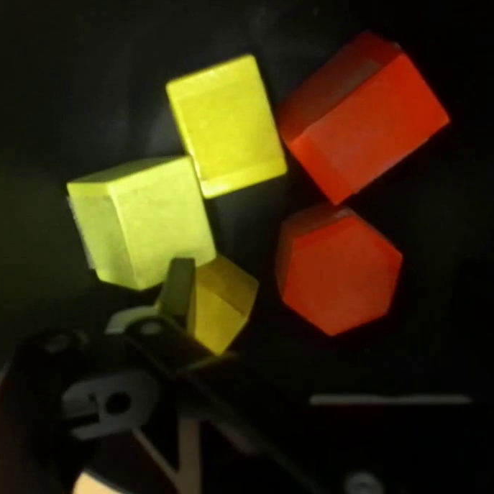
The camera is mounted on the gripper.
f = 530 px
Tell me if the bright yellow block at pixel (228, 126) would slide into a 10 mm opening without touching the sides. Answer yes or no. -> no
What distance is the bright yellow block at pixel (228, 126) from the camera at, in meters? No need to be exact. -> 0.16 m
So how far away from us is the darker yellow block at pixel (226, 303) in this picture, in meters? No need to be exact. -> 0.17 m
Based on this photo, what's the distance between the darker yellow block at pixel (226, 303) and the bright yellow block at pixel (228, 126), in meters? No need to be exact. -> 0.06 m
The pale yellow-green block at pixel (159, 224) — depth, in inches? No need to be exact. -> 6 in
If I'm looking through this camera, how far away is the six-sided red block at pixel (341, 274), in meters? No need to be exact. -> 0.17 m
